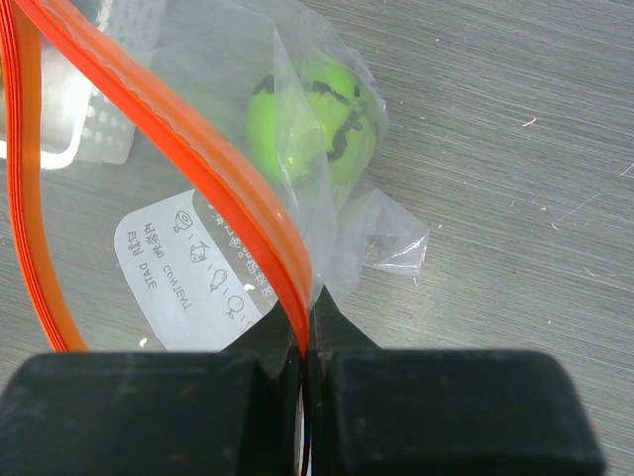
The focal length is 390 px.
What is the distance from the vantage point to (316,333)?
0.092 metres

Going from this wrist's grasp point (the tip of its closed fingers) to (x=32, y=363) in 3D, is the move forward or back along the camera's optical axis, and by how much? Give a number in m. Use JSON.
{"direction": "back", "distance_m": 0.115}

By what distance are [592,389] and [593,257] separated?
0.371 ft

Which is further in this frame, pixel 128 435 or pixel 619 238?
pixel 619 238

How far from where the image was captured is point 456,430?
0.030m

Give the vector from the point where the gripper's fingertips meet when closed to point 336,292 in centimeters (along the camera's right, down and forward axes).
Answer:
(2.3, 2.3, 17.4)

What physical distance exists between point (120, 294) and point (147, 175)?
0.347 feet

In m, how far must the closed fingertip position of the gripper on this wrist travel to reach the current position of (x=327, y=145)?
0.181

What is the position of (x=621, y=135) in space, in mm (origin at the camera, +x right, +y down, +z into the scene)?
(253, -87, 314)

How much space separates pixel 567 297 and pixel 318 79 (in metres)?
0.275

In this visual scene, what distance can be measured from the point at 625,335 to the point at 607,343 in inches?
0.63

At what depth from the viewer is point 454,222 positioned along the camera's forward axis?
1.061 ft

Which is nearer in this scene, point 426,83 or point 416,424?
point 416,424

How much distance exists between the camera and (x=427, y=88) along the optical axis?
1.040 feet

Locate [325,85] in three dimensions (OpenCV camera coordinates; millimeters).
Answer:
(11, -126, 312)

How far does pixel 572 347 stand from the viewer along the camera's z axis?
1.072 ft

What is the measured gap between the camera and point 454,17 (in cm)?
31.2

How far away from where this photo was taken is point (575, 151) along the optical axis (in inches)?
12.45

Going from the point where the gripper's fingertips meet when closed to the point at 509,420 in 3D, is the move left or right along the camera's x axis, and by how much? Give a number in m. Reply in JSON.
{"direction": "right", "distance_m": 0.018}

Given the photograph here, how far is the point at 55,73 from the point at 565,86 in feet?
1.380

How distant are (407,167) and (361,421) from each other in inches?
12.21

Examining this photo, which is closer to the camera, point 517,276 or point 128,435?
point 128,435

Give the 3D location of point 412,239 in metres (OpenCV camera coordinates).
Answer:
(0.084, -0.003, 0.325)

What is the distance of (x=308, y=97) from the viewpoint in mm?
310

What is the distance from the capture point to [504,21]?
0.311 metres
